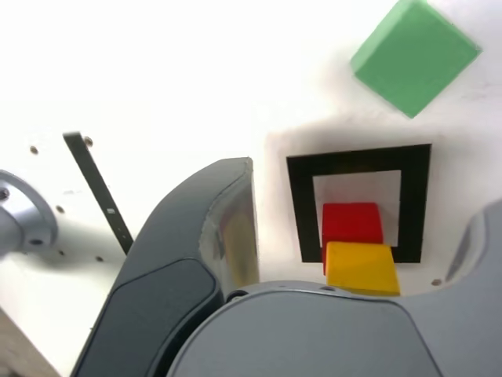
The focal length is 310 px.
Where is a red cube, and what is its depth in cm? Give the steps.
Position in the image: (352, 225)
Opposite edges: (321, 238), (383, 238)
Apparent size = 383 - 321 = 62 px
Actual size ≈ 4.0 cm
Depth = focal length * actual size / apparent size = 310 * 4.0 / 62 = 20.0 cm
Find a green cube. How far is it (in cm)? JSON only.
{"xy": [413, 56], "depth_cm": 14.3}
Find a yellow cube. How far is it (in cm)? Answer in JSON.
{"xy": [361, 269], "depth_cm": 18.7}
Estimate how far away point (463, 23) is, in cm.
16.5
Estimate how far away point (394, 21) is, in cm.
14.2
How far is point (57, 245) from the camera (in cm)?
35.0
